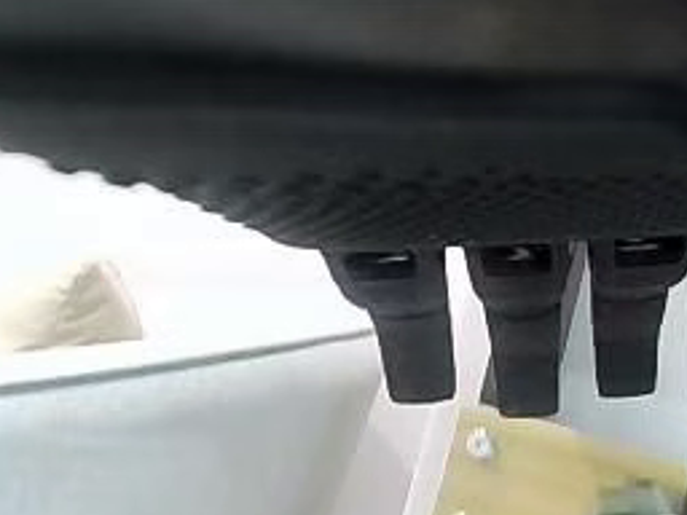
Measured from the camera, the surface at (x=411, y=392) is 15.4 cm away.
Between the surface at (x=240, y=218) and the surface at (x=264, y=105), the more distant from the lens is the surface at (x=240, y=218).
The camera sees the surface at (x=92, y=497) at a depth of 47.3 cm.
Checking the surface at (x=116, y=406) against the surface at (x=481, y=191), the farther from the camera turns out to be the surface at (x=116, y=406).
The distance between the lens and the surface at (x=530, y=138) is 6.4 cm.
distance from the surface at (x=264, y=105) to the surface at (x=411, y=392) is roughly 9.7 cm
